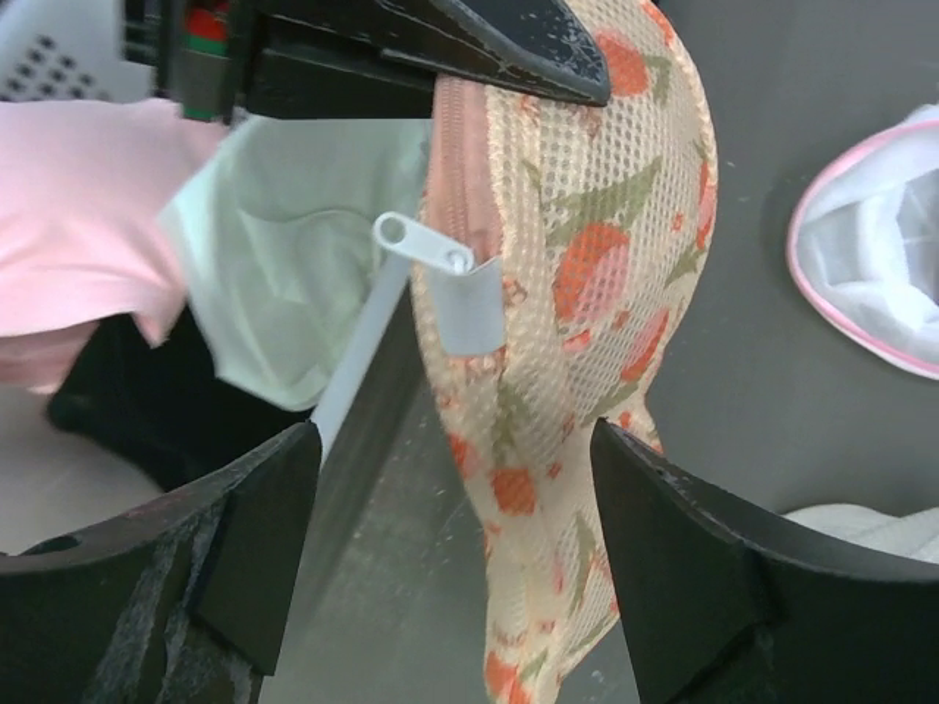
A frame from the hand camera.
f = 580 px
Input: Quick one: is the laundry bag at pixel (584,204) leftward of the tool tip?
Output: nope
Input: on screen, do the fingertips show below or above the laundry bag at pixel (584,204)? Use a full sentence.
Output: The fingertips appear below the laundry bag at pixel (584,204) in the photo.
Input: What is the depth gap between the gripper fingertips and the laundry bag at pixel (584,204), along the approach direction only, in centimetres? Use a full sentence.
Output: Counting only the direction the gripper points, the laundry bag at pixel (584,204) is ahead of the jaw tips by 3.6 cm.
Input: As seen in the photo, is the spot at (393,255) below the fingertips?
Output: Nope.
